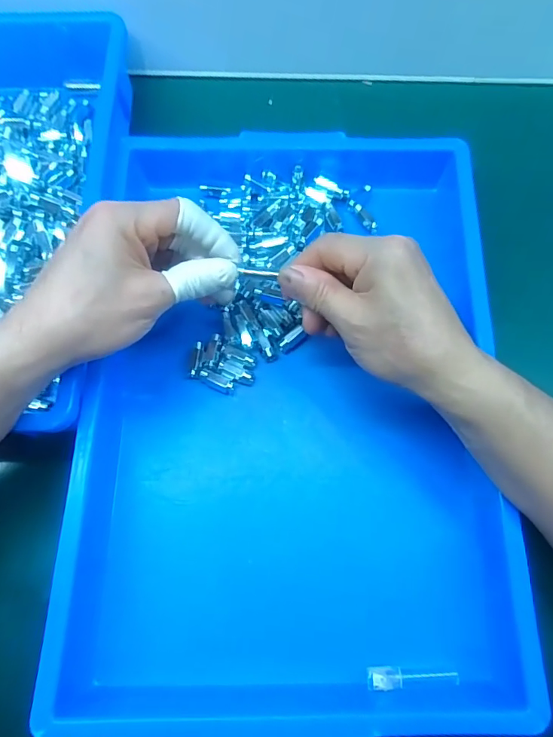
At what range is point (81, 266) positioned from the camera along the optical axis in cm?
25.4

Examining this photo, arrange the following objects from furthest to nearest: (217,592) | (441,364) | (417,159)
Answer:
1. (417,159)
2. (217,592)
3. (441,364)

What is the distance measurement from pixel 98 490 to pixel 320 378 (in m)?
0.18

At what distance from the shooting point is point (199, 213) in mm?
283

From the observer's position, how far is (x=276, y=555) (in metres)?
0.32

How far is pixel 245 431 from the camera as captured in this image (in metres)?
0.34

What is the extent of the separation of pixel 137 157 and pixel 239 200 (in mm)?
89

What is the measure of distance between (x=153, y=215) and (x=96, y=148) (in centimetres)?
14.4

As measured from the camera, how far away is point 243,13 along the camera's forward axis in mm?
535

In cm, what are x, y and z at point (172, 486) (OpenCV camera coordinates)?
(-7.5, 8.7, 32.7)

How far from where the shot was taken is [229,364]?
0.35 meters

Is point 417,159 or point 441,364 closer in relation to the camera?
point 441,364

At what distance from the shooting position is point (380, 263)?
253mm

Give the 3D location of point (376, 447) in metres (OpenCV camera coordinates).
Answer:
(0.075, 0.060, 0.328)

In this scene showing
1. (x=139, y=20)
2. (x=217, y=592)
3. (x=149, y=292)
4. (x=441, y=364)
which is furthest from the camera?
(x=139, y=20)

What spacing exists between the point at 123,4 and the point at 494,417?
22.40 inches

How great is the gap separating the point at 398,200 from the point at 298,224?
3.68 inches

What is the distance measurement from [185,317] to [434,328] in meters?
0.20

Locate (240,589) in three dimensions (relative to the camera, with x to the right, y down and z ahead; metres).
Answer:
(-0.025, 0.157, 0.309)

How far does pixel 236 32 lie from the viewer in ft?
1.78

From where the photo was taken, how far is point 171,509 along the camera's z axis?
0.32 meters

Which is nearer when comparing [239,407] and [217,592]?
[217,592]

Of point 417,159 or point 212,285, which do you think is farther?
point 417,159
